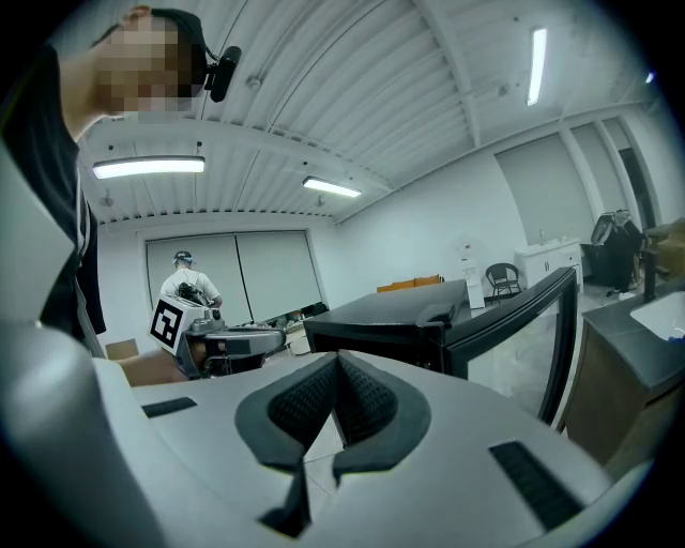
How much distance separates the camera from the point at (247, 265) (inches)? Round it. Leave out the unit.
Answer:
120
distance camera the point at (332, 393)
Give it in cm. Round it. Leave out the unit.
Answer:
9
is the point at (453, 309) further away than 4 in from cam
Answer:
yes
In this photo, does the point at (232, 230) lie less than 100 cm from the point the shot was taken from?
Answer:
no
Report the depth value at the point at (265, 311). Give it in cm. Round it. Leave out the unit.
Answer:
315
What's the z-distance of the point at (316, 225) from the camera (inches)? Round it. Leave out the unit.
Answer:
162
